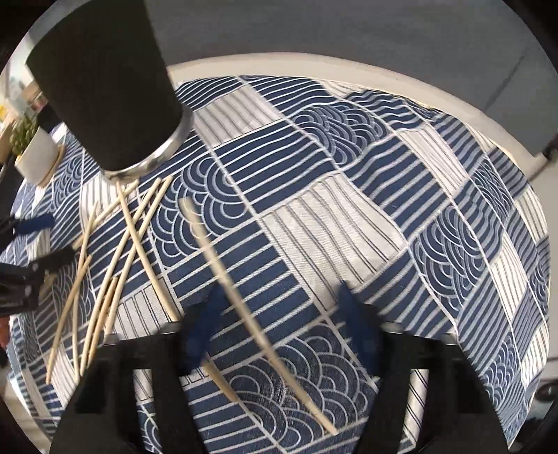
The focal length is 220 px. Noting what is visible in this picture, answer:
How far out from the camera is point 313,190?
0.15m

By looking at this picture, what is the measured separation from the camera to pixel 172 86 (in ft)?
0.48

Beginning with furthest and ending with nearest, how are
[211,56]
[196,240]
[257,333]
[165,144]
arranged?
[211,56] → [165,144] → [196,240] → [257,333]

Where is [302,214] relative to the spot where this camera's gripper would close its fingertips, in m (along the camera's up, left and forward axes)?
(0.048, -0.016, 0.013)

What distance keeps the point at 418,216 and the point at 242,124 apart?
169mm

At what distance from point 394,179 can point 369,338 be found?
0.13 m

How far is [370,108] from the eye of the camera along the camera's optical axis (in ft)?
0.60

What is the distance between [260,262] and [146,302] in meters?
0.09

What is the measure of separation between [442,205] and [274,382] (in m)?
0.18

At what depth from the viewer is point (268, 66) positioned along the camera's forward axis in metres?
0.24

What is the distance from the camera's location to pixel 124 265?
13.2 centimetres

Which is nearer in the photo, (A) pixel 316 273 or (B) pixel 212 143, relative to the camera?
(A) pixel 316 273

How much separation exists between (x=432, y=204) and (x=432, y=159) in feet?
0.18

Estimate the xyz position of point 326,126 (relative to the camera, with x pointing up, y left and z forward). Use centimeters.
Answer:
(9.5, -4.4, 17.3)

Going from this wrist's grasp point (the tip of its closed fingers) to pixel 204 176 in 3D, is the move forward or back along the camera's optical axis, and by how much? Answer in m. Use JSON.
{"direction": "forward", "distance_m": 0.028}

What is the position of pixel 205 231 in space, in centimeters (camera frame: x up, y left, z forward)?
(0.0, 4.9, 14.0)

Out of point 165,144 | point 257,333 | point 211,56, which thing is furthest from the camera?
point 211,56

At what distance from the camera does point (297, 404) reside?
0.321 feet

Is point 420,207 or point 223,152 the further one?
point 223,152

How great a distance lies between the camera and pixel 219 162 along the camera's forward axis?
0.16m

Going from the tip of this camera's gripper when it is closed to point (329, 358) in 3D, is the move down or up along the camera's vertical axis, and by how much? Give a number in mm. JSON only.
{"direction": "down", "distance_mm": 38}

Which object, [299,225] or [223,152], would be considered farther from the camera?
[223,152]

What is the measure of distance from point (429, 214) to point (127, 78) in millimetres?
248

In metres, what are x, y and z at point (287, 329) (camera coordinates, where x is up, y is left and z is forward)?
(-0.057, -0.006, 0.116)

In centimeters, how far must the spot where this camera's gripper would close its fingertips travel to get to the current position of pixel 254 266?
2.2

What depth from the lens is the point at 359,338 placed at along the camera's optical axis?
8.3 centimetres

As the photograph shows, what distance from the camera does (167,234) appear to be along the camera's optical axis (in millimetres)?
140
